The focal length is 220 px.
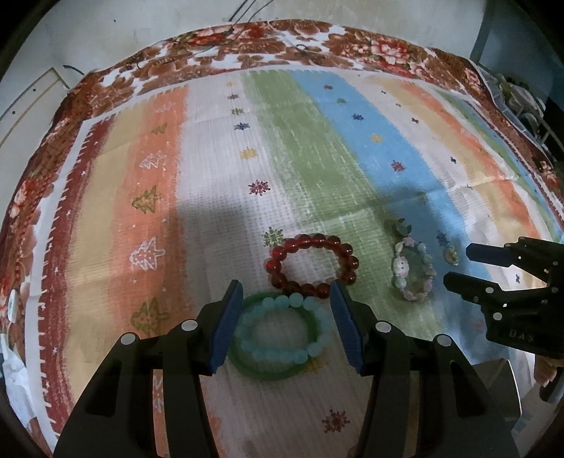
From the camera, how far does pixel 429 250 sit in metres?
0.201

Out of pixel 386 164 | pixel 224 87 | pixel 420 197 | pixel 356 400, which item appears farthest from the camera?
pixel 224 87

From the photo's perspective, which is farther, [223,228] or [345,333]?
[223,228]

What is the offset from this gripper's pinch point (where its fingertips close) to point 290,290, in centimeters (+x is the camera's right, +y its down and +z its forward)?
(0.4, 1.3, 4.4)

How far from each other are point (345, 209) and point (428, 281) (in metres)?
0.118

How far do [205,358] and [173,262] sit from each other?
0.145 m

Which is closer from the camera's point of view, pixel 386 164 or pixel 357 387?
pixel 357 387

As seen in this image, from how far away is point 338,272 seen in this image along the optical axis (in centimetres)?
18.8

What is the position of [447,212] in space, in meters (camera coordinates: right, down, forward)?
(0.212, -0.026, 0.227)

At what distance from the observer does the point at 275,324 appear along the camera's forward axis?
16.3 centimetres

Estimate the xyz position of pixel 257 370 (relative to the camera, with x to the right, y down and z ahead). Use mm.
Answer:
(-22, 107, 142)

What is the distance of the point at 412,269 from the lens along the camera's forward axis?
190 mm

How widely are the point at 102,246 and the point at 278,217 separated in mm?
211

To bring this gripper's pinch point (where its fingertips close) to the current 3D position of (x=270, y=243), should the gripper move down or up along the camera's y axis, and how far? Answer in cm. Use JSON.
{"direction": "up", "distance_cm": 2.5}

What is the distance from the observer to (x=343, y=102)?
1.103ft

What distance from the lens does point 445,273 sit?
18.9 cm

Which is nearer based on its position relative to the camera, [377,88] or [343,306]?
[343,306]

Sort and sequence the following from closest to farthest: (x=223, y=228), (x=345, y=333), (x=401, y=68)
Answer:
(x=345, y=333) → (x=223, y=228) → (x=401, y=68)

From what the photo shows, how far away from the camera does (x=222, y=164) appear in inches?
9.61

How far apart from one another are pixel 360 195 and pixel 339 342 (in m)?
0.156

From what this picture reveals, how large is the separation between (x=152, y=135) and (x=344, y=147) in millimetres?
298

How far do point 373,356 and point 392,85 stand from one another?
620 mm

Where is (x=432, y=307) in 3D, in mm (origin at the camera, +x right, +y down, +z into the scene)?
(146, 75, 171)

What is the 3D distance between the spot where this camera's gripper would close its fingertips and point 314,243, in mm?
76

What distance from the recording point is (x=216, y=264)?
186 millimetres

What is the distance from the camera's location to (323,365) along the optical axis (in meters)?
0.147

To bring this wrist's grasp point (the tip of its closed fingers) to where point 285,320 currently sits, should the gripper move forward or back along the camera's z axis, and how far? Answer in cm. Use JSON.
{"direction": "forward", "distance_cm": 3.5}
